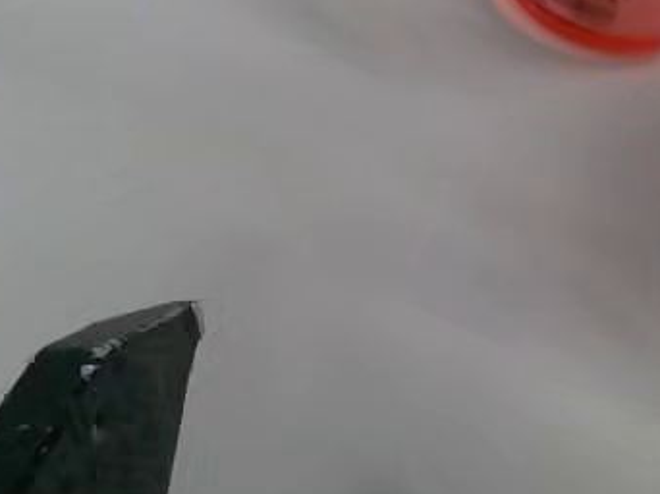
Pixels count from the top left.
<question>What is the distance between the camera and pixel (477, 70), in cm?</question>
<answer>19.9</answer>
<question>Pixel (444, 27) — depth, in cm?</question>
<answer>20.7</answer>
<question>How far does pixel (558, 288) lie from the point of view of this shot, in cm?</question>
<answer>15.6</answer>
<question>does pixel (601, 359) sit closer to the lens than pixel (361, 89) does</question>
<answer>yes</answer>
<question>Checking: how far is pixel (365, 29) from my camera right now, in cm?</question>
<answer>20.3</answer>
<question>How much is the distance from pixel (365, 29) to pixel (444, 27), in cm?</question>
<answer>2.2</answer>
